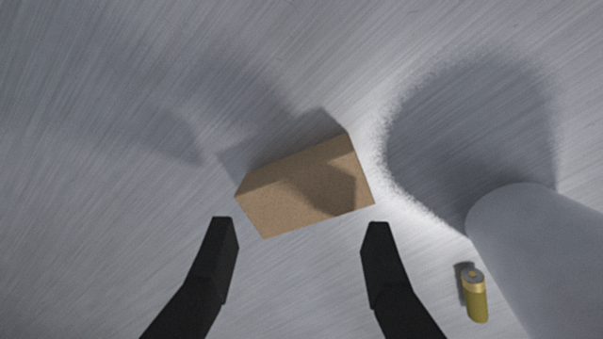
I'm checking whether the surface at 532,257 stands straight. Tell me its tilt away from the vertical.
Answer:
7°.
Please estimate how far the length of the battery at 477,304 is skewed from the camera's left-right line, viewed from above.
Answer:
68°.
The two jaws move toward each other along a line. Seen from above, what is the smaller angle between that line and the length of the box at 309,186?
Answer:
27°.
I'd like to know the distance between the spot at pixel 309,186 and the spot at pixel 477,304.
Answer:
7 inches.
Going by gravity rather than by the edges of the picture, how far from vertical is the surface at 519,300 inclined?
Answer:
7°.
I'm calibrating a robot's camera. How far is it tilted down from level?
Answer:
62°.
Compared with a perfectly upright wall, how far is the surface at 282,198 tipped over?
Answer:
90°.
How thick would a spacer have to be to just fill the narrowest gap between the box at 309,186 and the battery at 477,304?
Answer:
4 inches.
